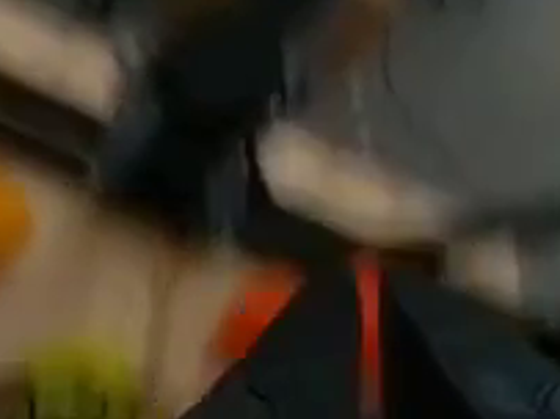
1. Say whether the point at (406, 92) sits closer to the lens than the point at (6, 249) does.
No.
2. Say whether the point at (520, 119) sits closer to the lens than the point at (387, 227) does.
No.
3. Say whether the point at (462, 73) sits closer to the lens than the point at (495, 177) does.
No.
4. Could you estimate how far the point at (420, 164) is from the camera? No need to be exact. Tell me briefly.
Approximately 9 ft.
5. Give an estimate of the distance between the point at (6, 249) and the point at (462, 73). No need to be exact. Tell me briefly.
Around 10 ft.
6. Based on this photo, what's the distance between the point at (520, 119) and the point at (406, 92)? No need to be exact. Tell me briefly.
Looks like 2 ft.
